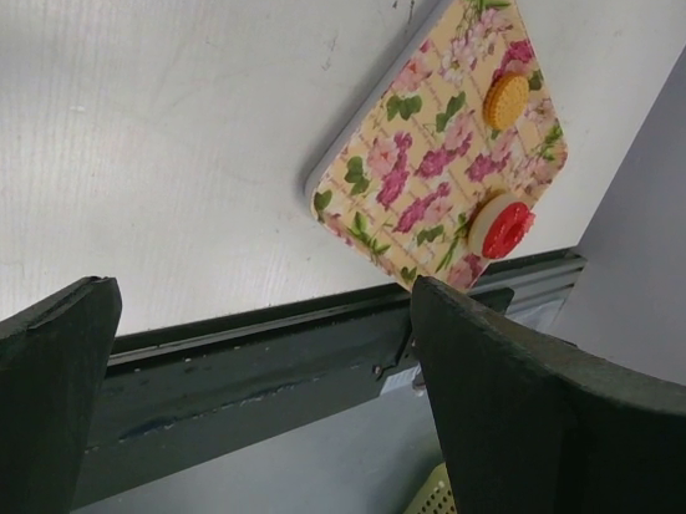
In the gripper's forward direction, the gap from the tips to the flowered tray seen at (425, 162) measures 0.24m.
The left/right gap between the gripper fingers and the flowered tray measures 0.13m right.
The arm's lateral step to align the jaws with the donut seen at (502, 222) is 0.22m right.
